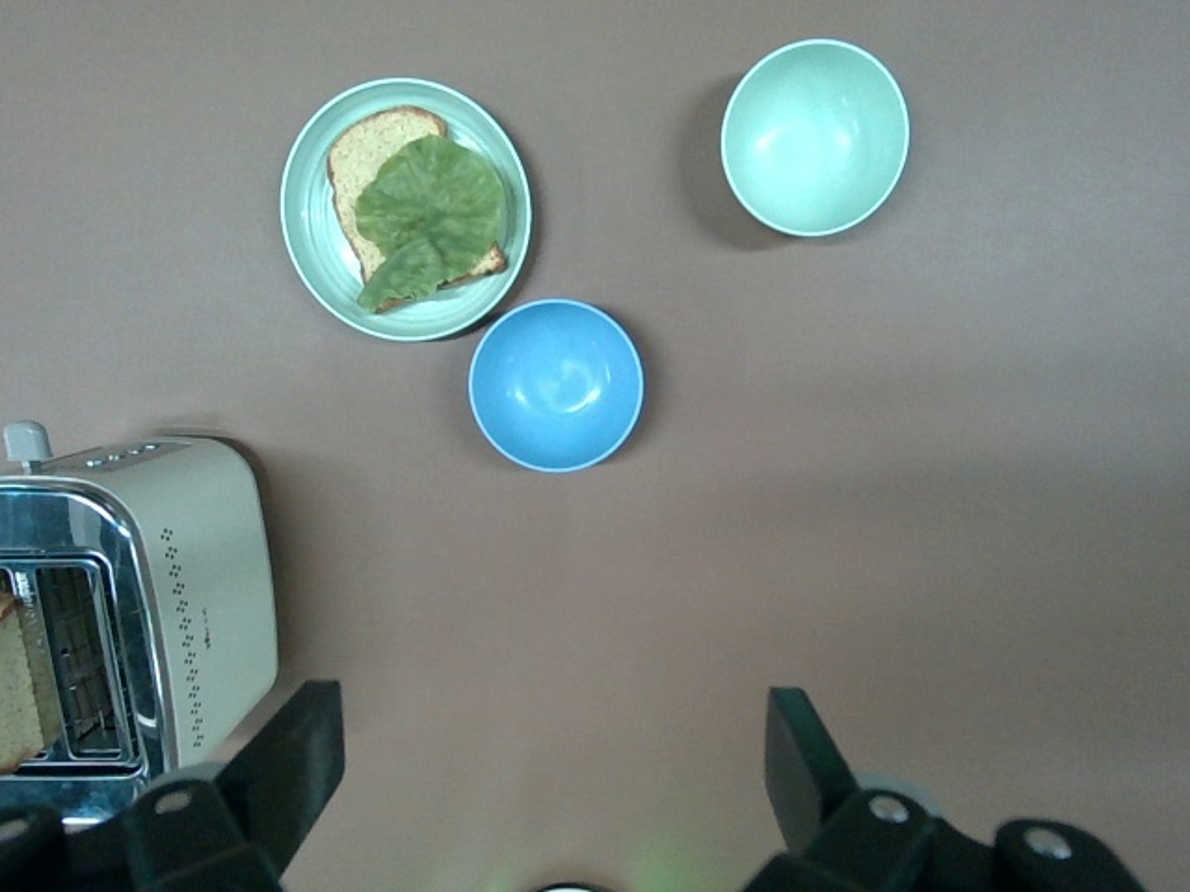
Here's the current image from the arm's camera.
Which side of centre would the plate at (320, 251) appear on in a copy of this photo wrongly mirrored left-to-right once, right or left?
Right
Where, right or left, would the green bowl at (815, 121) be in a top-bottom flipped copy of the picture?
Right
